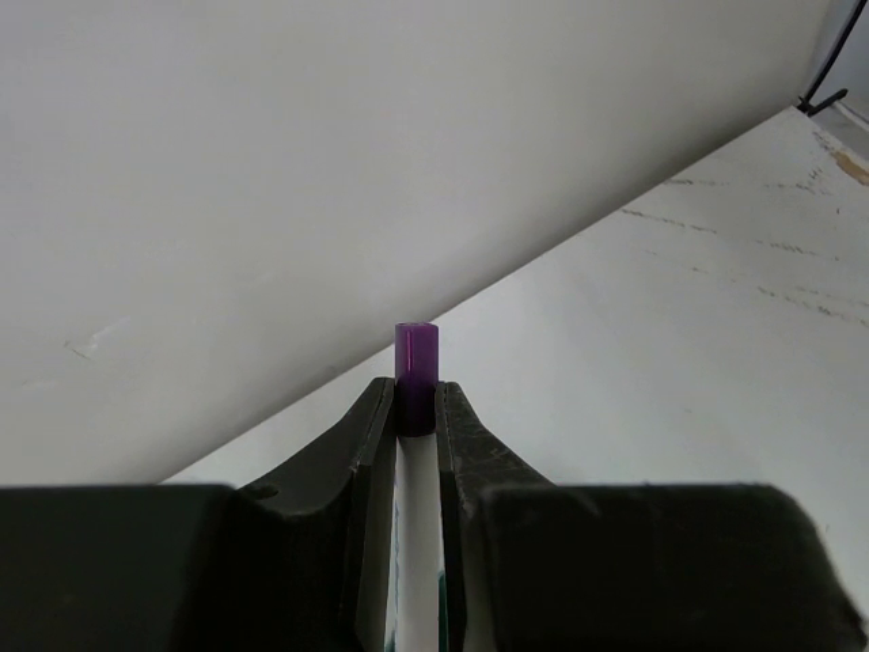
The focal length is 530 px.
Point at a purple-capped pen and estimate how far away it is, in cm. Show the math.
Location: (414, 338)
Edge pixels: (416, 323), (416, 435)
Size in the image = 435 - 323 = 112 px
Real size ~ 2.8 cm
Distance from the camera = focal length * real size / size in the image = 530 * 2.8 / 112 = 13.2 cm
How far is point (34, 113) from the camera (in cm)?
17.6
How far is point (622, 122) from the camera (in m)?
0.308
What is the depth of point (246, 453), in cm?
33.2
